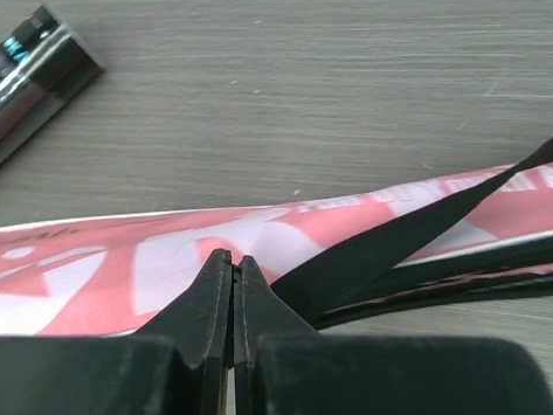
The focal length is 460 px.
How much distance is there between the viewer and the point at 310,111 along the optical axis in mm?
360

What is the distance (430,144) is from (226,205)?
0.16 meters

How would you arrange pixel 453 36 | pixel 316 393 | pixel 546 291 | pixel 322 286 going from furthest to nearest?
pixel 453 36 > pixel 546 291 > pixel 322 286 > pixel 316 393

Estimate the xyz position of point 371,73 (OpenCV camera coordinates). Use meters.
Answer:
(0.073, -0.104, 0.360)

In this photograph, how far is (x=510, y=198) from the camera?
0.750 feet

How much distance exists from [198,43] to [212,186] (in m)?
0.13

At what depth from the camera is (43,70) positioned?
337 millimetres

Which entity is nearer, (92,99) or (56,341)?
(56,341)

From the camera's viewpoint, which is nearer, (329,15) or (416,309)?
(416,309)

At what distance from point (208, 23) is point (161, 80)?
63mm

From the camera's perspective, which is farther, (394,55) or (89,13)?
(89,13)

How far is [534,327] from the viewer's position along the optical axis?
0.30 meters

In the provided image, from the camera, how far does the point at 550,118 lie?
0.34 meters

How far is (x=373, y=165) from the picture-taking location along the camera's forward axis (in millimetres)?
343

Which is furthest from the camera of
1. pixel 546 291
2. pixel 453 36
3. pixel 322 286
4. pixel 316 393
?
pixel 453 36

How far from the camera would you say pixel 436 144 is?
341 mm

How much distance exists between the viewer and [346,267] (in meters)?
0.19

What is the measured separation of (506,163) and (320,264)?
21.3 centimetres

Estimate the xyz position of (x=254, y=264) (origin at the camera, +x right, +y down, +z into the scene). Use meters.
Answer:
(-0.007, 0.017, 0.134)

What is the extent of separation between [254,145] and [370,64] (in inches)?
4.30

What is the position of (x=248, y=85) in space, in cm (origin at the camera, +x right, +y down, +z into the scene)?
(-2.3, -9.9, 37.2)

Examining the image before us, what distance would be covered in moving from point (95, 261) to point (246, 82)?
227 millimetres

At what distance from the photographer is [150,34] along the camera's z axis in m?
0.40
